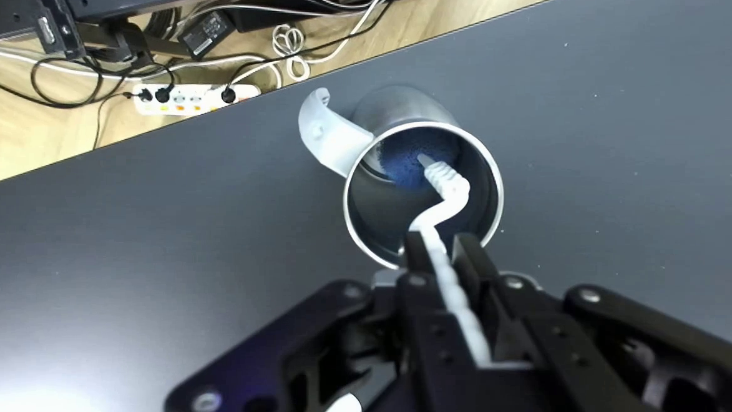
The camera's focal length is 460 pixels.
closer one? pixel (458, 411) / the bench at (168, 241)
Pixel (458, 411)
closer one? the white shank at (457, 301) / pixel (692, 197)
The white shank at (457, 301)
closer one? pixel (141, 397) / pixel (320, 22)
Pixel (141, 397)
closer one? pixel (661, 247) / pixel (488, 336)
Pixel (488, 336)
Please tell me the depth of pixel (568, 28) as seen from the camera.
17.1 inches
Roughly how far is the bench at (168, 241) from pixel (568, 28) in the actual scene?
18.1 inches
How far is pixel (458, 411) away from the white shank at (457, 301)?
2.4 inches
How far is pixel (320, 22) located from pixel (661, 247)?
36.0 inches
